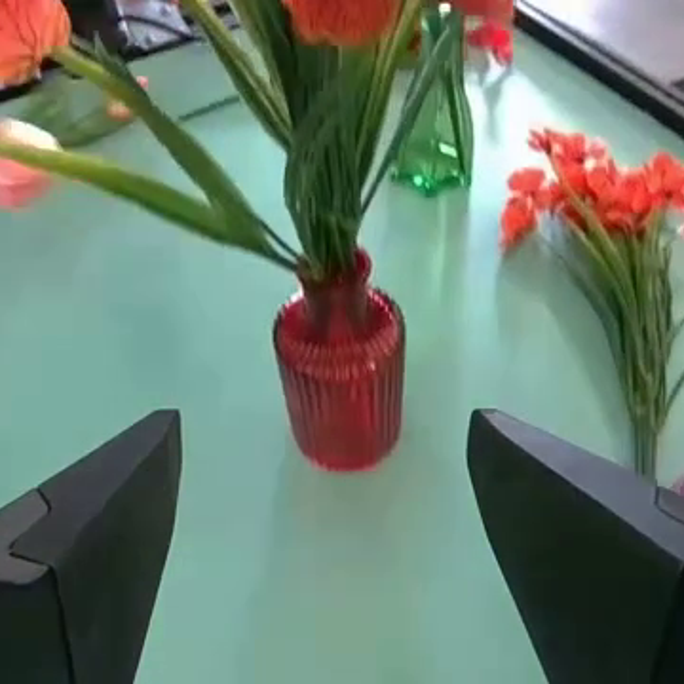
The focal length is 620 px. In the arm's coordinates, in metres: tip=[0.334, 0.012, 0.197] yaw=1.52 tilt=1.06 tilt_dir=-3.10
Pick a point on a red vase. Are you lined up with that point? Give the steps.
Red vase: at (337, 329)
Going straight down, the gripper lands at: (380, 680)
Offset right in the picture ≈ -0.005 m
Offset up in the picture ≈ 0.111 m
Picture right, in the arm's axes = (cos(yaw), sin(yaw)) = (cos(1.52), sin(1.52)) = (0.051, 0.999)
Picture up, in the arm's axes = (-sin(yaw), cos(yaw)) = (-0.999, 0.051)
Move = offset right × picture right + offset up × picture up = -0.005 × (0.051, 0.999) + 0.111 × (-0.999, 0.051) = (-0.111, 0.001) m
New position = tip + move = (0.334, 0.012) + (-0.111, 0.001) = (0.223, 0.013) m
Distance to move = √((-0.111)² + 0.001²) = 0.111 m
Lined up (within 0.02 m)? 0.111 ≥ 0.02, so no
